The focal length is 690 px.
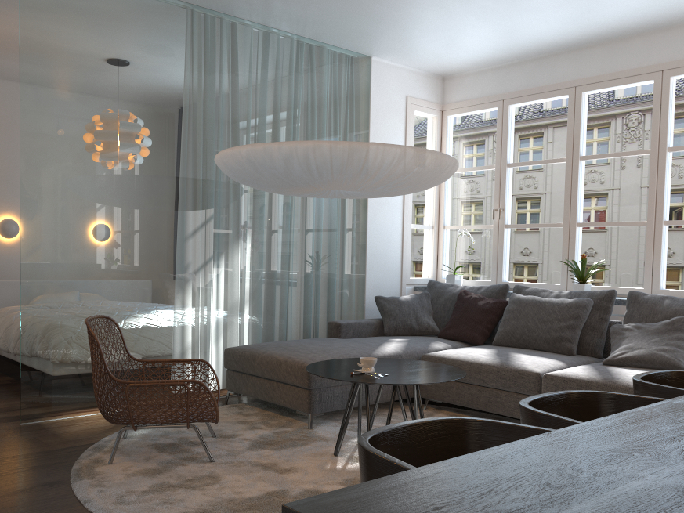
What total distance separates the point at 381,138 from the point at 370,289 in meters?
1.33

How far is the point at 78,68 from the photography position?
4377mm

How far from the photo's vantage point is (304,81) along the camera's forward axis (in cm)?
557

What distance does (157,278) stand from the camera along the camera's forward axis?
15.5 feet

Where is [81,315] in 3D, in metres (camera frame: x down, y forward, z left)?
(0.37, 4.38, 1.66)

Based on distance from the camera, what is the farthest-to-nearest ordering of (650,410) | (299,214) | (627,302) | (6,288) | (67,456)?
(6,288)
(299,214)
(627,302)
(67,456)
(650,410)

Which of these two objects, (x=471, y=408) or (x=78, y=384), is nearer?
(x=78, y=384)

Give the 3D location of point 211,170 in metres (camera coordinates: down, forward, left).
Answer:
(-0.62, 5.01, 0.94)

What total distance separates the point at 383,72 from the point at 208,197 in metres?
2.12

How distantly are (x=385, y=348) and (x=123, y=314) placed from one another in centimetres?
178

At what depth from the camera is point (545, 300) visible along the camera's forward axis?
16.3 feet

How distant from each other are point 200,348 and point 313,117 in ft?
6.75

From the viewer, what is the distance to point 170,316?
15.8 feet

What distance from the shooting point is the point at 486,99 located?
6302 mm

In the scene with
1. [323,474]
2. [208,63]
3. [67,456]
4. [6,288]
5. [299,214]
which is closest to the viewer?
[323,474]

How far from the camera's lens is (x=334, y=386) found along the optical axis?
4.31 meters

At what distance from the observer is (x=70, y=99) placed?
14.2ft

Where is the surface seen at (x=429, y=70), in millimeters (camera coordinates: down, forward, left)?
(-1695, 6467, -803)

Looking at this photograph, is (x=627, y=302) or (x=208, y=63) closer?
(x=627, y=302)

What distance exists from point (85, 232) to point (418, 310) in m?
2.65

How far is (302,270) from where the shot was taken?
5580 millimetres

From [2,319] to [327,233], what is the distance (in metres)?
2.75
